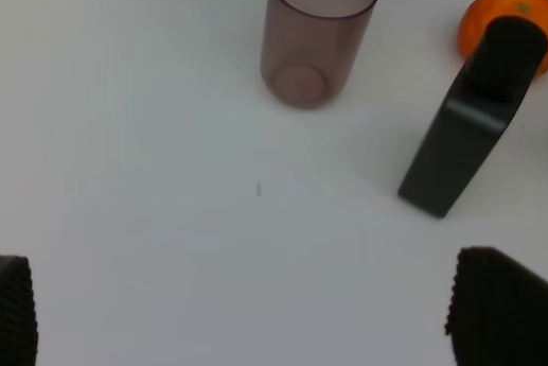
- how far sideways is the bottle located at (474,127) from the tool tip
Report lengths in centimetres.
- right 12.8 centimetres
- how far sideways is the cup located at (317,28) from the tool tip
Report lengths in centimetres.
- right 5.4 centimetres
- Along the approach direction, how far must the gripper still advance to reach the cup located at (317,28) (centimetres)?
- 27.3 centimetres
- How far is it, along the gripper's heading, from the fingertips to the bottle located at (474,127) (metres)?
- 0.206 metres
